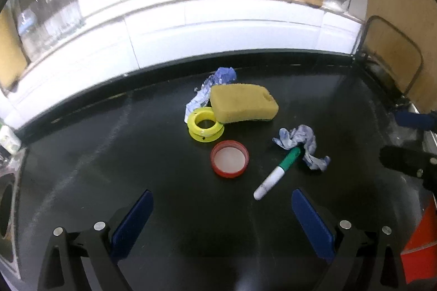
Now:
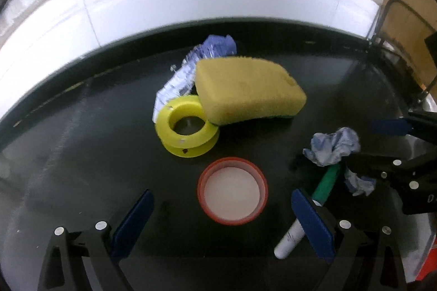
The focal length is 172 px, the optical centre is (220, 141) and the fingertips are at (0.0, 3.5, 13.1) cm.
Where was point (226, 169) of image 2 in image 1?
[227, 148]
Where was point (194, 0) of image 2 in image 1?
[208, 40]
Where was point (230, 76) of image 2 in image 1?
[230, 95]
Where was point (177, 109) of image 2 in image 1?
[200, 114]
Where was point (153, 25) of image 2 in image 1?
[180, 56]
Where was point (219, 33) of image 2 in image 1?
[226, 65]
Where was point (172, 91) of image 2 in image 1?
[196, 104]
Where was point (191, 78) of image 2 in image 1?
[207, 96]
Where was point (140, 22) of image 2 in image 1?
[171, 54]
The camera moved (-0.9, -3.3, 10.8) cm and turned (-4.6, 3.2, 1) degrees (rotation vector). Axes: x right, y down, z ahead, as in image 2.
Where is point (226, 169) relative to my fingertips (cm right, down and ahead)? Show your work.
Match in image 1: (227, 148)
Lens distortion: small
With the camera's turn undone = (227, 148) rotated by (4.6, -3.2, -1) degrees = (217, 134)
Disparity in y = 134 − 169 = -35 px
Pixels from centre = 134 − 141 = -7 px
Depth = (focal length × move down − pixels from centre × move ahead) ÷ disparity = (172 × (-3.3) − (-7) × 10.8) ÷ (-35) = (-567.6 − (-75.6)) ÷ (-35) = -492 ÷ (-35) = 14.1 cm
Right of the camera = (x − centre x) × depth ÷ focal length = (226 − 220) × 14.1 ÷ 172 = 0.5 cm
Down from the camera = (y − centre y) × depth ÷ focal length = (169 − 141) × 14.1 ÷ 172 = 2.3 cm
From the fingertips = (right, down, depth) − fingertips = (0.5, 2.3, 14.1) − (0.0, 3.5, 13.1) = (0.5, -1.2, 1.0) cm
Is that point where the fingertips would close? maybe
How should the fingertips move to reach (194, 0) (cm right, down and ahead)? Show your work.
Match in image 1: (208, 40)
Lens distortion: too large to triangulate
Depth ≈ 18.0 cm
Right of the camera ≈ -3.7 cm
Down from the camera ≈ -19.9 cm
From the fingertips = (right, down, depth) − fingertips = (-3.7, -19.9, 18.0) − (0.0, 3.5, 13.1) = (-3.7, -23.4, 4.9) cm
Is that point where the fingertips would close? no
